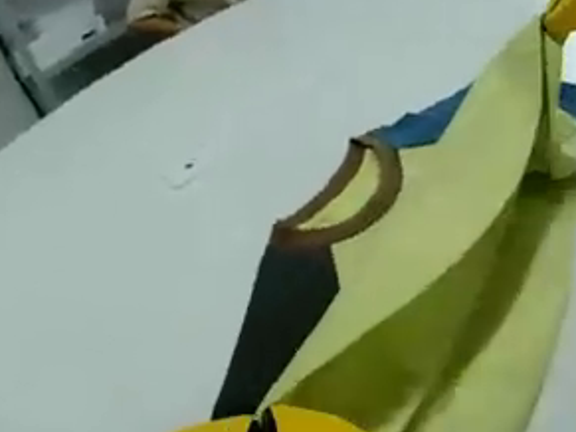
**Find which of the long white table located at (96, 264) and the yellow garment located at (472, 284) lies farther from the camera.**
the long white table

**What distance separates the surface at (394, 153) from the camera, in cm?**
about 36.3cm

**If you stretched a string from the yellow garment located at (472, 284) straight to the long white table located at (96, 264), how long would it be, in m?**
about 0.320m

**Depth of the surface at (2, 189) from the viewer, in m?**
about 0.584m

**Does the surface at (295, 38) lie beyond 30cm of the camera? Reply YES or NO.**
YES

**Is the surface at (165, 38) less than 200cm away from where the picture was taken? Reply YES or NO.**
YES

